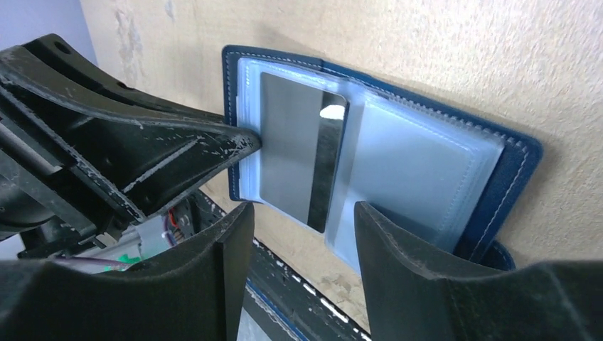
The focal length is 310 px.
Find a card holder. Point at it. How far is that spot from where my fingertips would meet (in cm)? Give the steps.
Where the fingertips would meet: at (303, 207), depth ≈ 15.0 cm
Card holder: at (404, 155), depth ≈ 12.6 cm
Ahead = object depth − fingertip depth = 12.6 − 15.0 = -2.4 cm
Right of the fingertips ≈ 4.2 cm
Down from the fingertips ≈ -2.3 cm
Straight-line distance = √(ahead² + right² + down²) = √((-2.4)² + 4.2² + (-2.3)²) = 5.4 cm
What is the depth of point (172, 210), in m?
0.416
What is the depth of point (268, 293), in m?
0.290
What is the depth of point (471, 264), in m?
0.074
